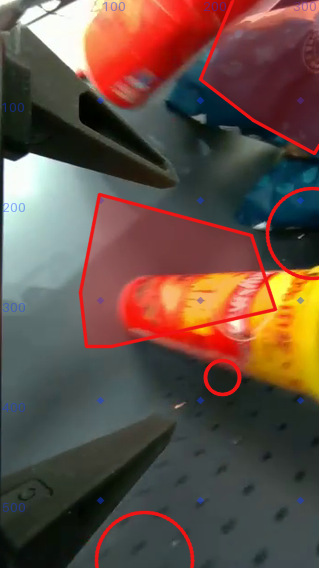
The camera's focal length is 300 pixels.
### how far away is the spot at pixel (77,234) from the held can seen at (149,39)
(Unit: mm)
roughly 167 millimeters

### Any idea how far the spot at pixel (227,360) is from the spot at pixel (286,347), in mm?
roughly 46 millimeters

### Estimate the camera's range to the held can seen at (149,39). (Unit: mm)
roughly 172 millimeters

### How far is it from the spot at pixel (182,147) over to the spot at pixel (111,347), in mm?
roughly 244 millimeters

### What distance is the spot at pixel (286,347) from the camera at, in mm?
roughly 127 millimeters

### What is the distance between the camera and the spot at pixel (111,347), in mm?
roughly 311 millimeters

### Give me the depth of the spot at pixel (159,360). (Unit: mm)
roughly 337 millimeters

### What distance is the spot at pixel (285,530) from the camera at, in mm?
roughly 170 millimeters

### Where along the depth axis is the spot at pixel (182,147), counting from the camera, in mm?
roughly 349 millimeters

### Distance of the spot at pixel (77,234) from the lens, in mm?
roughly 287 millimeters

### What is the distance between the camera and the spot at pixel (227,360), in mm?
roughly 168 millimeters

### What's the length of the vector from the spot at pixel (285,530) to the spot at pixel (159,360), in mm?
roughly 190 millimeters

